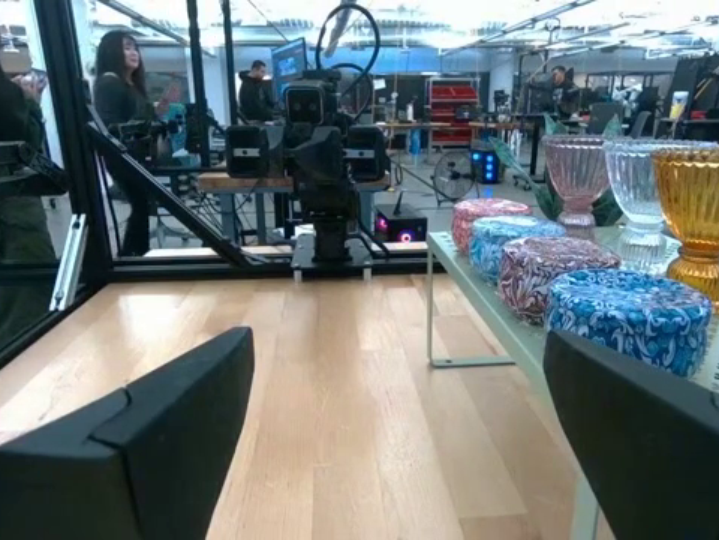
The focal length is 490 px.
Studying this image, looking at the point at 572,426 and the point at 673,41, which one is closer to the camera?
the point at 572,426

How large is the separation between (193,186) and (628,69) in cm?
352.1

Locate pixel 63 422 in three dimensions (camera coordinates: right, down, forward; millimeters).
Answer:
(-39, 20, 64)

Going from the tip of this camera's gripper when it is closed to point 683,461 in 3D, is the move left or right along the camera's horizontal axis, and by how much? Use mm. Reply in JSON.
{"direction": "right", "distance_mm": 34}

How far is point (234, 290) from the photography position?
0.70 meters

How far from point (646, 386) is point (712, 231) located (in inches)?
9.58

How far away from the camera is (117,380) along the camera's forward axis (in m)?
0.47

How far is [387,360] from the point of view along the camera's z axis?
50.2 cm

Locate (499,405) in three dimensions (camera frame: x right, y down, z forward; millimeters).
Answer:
(121, 118, 421)

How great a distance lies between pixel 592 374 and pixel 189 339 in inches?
20.66

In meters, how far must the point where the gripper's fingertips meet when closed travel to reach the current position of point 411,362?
0.40

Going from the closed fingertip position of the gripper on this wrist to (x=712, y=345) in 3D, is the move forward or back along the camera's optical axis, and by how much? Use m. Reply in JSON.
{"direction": "forward", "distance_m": 0.129}

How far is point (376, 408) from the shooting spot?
0.42 m

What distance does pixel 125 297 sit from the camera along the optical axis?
67.8cm

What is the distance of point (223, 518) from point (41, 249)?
63.2 centimetres

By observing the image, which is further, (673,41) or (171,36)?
(673,41)

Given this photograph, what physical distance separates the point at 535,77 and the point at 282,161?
12.407ft

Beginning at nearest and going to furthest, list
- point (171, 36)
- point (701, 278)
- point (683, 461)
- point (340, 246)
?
point (683, 461), point (701, 278), point (340, 246), point (171, 36)

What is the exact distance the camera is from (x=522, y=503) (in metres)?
0.31

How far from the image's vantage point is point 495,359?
49.7 cm

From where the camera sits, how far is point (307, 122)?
1.968 ft

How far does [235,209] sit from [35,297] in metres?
1.40

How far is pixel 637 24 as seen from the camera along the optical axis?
11.960 ft

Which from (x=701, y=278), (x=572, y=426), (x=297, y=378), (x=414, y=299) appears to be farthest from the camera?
(x=414, y=299)

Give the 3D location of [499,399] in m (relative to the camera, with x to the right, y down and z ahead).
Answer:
(0.124, 0.115, 0.431)

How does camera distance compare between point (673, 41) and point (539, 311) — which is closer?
point (539, 311)

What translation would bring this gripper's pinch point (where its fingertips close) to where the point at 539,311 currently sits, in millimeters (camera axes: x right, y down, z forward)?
(81, 3, 137)
